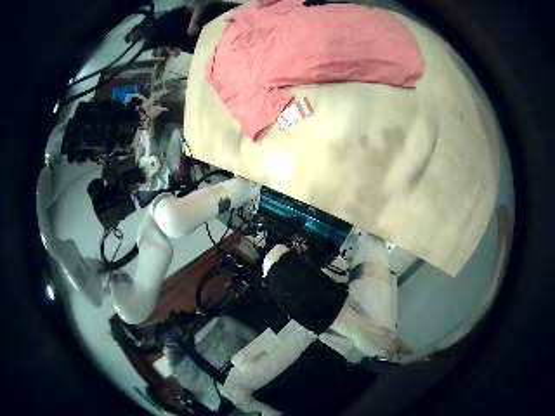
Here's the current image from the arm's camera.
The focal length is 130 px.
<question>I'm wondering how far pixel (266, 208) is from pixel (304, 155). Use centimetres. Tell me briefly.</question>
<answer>Straight-line distance, pixel (304, 155) to pixel (266, 208): 26.1 centimetres.</answer>
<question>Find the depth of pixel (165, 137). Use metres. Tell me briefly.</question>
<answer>Pixel (165, 137) appears at a camera distance of 1.091 metres.</answer>
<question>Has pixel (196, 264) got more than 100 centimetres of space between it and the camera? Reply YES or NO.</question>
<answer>YES</answer>
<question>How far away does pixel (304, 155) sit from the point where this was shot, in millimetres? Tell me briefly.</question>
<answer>Looking through the camera, pixel (304, 155) is about 292 millimetres away.</answer>
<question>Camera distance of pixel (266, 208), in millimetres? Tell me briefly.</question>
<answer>From the lens, pixel (266, 208) is about 493 millimetres away.</answer>
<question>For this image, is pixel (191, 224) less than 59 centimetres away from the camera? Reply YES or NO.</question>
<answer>YES</answer>
